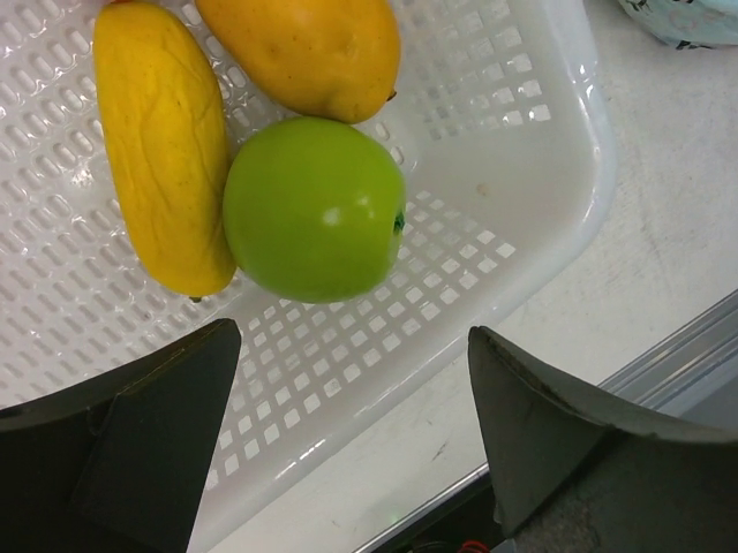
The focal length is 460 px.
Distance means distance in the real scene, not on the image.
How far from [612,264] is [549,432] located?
11.47 inches

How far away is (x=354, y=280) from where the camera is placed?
18.2cm

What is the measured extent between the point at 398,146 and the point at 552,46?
0.346 ft

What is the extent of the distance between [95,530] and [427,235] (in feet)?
0.579

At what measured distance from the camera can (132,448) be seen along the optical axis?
8.5cm

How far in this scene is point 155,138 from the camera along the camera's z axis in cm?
17.0

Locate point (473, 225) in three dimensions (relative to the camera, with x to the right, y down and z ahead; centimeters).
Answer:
(5.0, -2.6, 21.1)

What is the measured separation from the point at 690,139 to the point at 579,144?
209 mm

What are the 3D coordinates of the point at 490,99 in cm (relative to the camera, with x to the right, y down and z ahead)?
(5.2, -7.7, 19.1)

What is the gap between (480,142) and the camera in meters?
0.212

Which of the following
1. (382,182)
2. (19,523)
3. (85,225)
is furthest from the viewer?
(85,225)

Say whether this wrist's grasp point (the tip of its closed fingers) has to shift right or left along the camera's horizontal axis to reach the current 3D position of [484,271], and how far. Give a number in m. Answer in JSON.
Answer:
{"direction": "right", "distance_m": 0.054}

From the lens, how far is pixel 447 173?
0.776 feet

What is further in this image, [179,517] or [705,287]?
[705,287]

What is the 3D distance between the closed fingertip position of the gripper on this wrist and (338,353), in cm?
5.1

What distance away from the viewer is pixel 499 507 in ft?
0.366

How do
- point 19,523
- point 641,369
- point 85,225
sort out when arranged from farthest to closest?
point 641,369, point 85,225, point 19,523

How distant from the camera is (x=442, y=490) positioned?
353 mm

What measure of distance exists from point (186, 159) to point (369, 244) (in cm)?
7.8

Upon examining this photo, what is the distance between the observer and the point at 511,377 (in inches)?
4.04

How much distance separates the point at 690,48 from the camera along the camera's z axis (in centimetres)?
29.0

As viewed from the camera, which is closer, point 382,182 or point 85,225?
point 382,182

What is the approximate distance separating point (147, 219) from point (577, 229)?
17.2 cm

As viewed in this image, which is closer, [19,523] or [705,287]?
[19,523]

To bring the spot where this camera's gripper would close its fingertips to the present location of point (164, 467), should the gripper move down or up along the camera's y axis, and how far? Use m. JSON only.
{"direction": "down", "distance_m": 0.023}

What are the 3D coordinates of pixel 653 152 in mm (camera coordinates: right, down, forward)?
(197, -89, 309)

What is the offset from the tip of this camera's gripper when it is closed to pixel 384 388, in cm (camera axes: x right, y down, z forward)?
(1.2, 2.5, 2.8)
